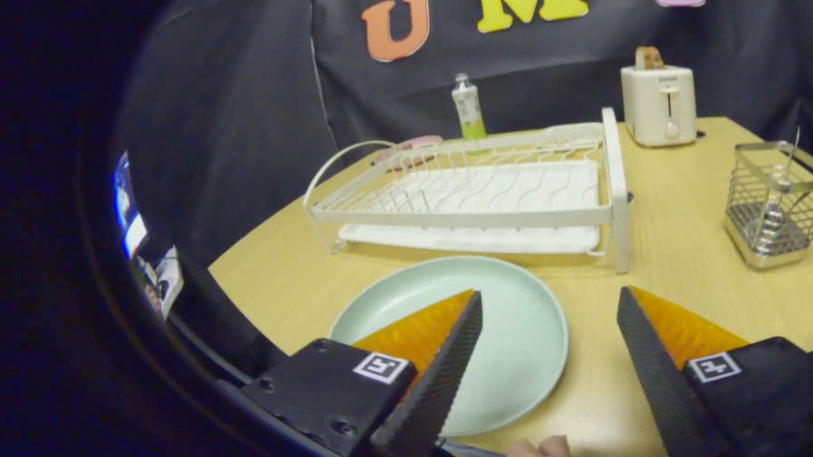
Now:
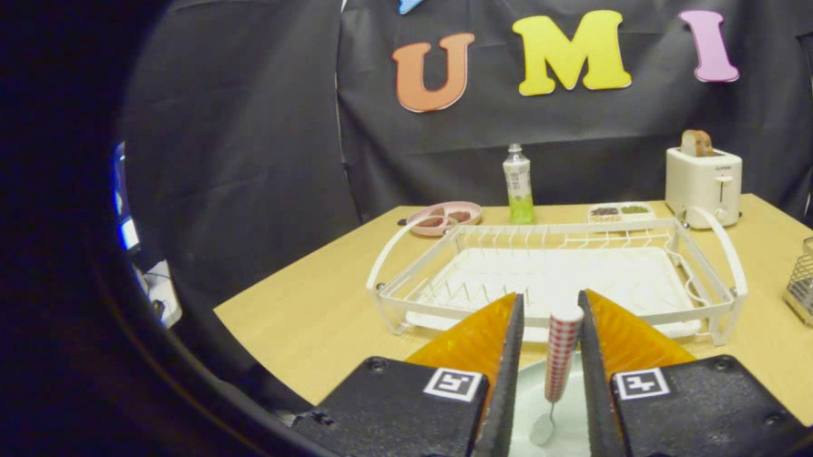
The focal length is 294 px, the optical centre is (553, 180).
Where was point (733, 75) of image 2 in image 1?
[698, 0]
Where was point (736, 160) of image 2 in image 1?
[685, 72]
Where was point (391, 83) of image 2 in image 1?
[362, 40]
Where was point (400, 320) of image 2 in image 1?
[334, 238]
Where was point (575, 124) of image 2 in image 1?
[534, 54]
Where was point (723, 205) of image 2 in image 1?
[673, 119]
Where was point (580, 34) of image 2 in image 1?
out of view
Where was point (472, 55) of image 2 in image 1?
[432, 4]
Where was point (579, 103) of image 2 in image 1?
[537, 34]
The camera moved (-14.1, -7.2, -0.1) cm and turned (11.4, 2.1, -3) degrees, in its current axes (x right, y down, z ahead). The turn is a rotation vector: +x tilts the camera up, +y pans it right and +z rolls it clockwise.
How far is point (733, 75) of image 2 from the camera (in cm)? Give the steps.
In image 1: (698, 0)
Lens distortion: too large to triangulate
Estimated depth ≈ 78.0 cm
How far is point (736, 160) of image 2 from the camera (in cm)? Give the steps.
In image 1: (685, 72)
Lens distortion: too large to triangulate
Estimated depth ≈ 51.2 cm
